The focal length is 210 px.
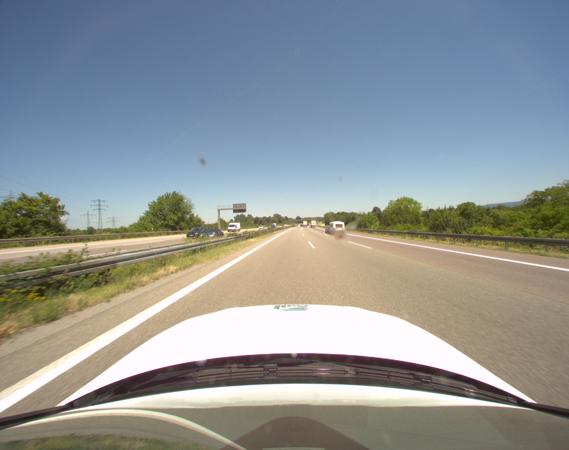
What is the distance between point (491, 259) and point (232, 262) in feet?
36.0

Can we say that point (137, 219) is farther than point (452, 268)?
Yes

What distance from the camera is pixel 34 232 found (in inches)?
859

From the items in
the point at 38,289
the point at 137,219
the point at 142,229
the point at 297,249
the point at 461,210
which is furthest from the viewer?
the point at 137,219

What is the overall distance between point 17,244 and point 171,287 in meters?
26.7

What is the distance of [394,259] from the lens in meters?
9.30

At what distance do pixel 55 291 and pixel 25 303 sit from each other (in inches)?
24.2

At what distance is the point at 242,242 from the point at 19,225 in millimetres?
22291

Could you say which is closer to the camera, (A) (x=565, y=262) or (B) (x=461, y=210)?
(A) (x=565, y=262)

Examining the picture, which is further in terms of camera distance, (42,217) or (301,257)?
(42,217)

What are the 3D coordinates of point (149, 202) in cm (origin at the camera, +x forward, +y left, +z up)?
(4417, 2878, 430)

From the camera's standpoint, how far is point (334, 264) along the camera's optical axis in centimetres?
826

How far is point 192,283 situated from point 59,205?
30925 mm

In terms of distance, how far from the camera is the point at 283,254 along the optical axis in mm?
11452

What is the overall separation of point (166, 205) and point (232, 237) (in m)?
35.4

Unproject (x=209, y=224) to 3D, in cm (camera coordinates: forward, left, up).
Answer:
(6923, 2565, -11)

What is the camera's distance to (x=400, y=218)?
198 feet

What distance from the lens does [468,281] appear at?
5.64m

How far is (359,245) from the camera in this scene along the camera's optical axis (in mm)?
15816

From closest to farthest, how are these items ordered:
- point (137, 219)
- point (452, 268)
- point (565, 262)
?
1. point (452, 268)
2. point (565, 262)
3. point (137, 219)

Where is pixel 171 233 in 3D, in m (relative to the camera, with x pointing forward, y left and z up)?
(44.41, 24.39, -1.99)

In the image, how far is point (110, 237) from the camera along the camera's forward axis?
97.0ft

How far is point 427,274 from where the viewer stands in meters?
6.45
